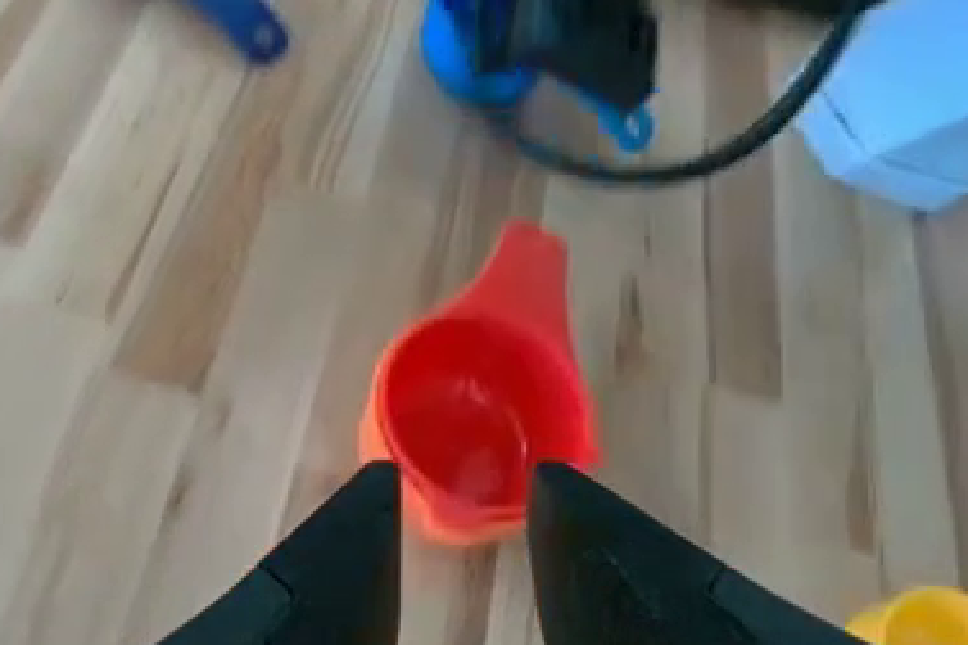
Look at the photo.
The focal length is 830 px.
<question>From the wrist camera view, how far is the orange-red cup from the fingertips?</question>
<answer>About 0.241 m.</answer>
